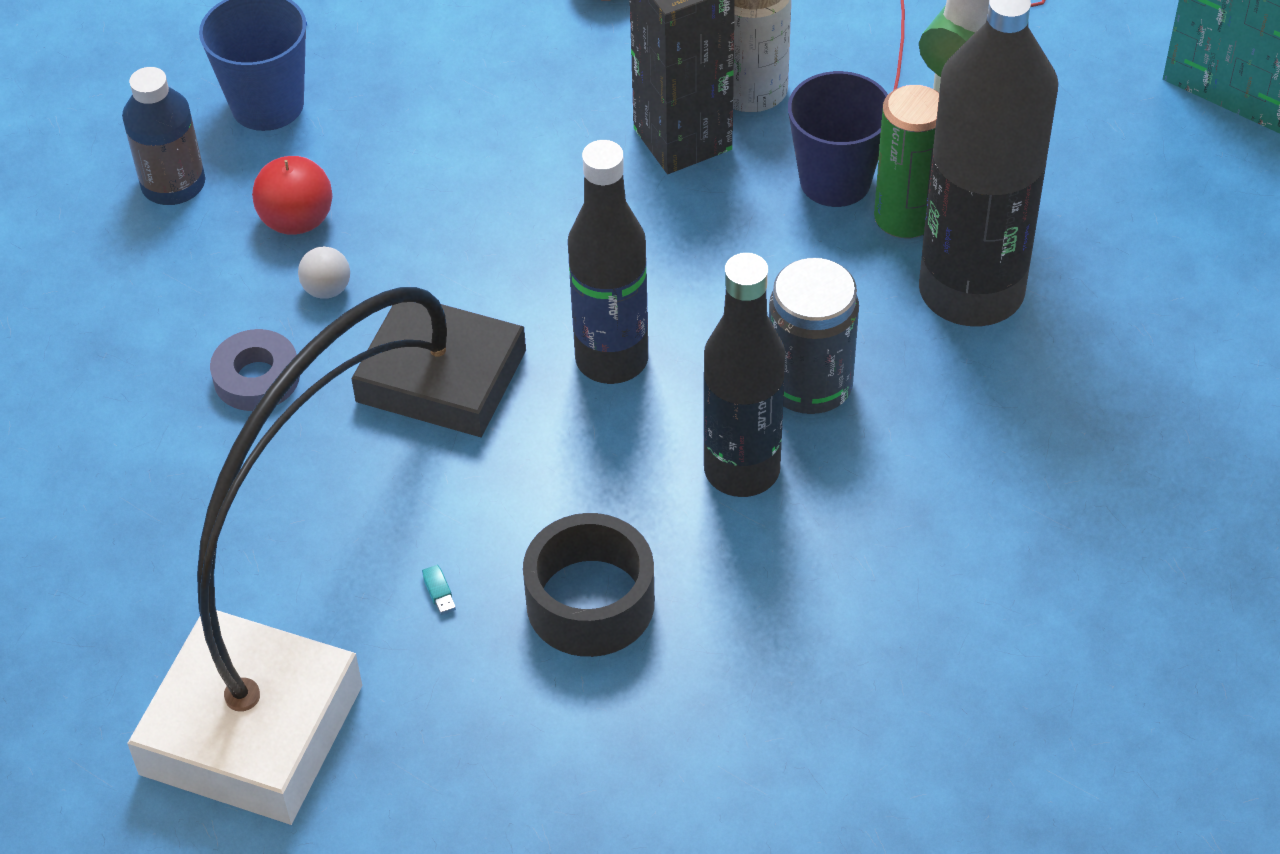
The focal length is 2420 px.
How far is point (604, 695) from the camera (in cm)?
176.4
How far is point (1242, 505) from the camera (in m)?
1.858
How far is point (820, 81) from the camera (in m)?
2.036
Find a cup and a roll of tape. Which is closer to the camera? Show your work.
Cup: at (836, 135), depth ≈ 207.8 cm
Roll of tape: at (583, 546), depth ≈ 182.3 cm
Compare the depths: 182.3 < 207.8
Closer to the camera: roll of tape
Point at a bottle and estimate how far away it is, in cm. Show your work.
Location: (987, 170)
Endpoints: (932, 155), (1045, 168)
Size in the image = √((1045 − 932)² + (168 − 155)²) = 114 px
True size ≈ 8.7 cm
Distance = focal length × true size / size in the image = 2420 × 8.7 / 114 = 184.7 cm
